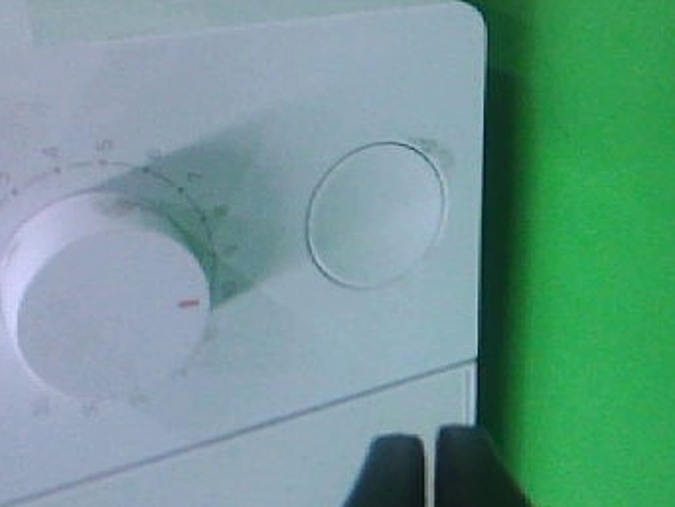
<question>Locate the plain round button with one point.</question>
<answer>(379,217)</answer>
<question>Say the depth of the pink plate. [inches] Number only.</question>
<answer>no pink plate in this image</answer>
